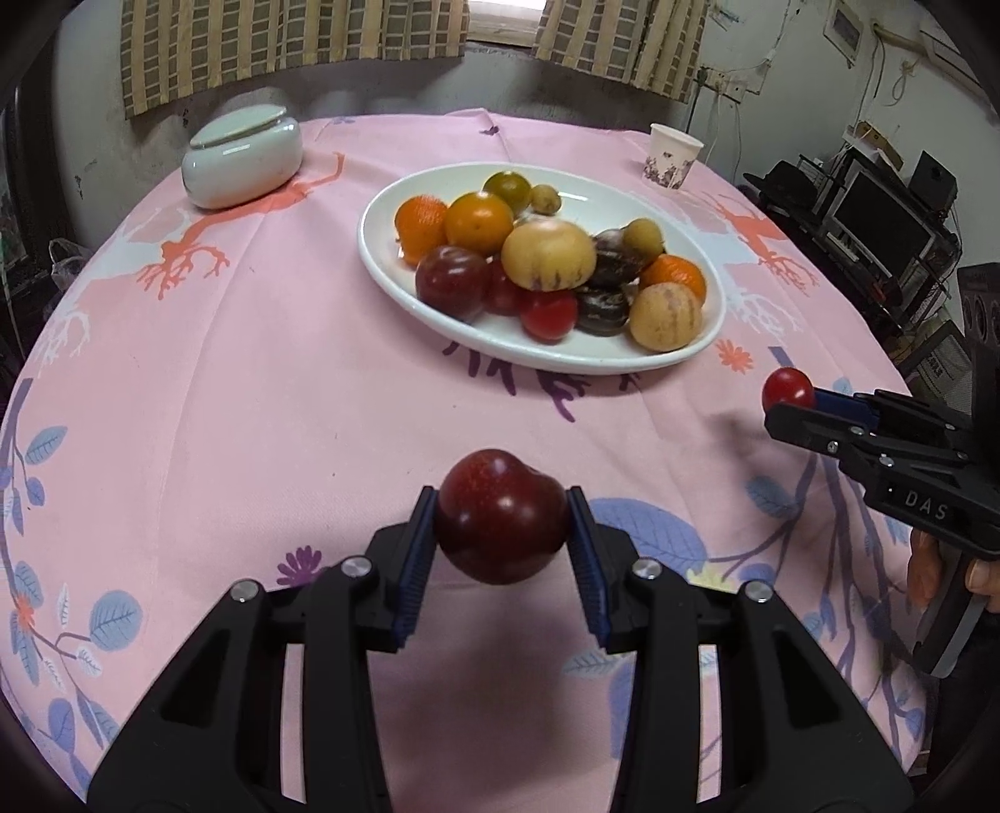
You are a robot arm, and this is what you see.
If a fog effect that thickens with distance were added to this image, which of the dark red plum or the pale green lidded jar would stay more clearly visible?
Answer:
the dark red plum
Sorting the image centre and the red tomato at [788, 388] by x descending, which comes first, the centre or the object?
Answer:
the object
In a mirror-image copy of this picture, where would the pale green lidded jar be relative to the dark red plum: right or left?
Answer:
right
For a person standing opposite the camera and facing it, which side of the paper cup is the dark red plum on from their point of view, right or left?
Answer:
right
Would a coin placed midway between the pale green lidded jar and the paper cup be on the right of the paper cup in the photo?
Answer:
no
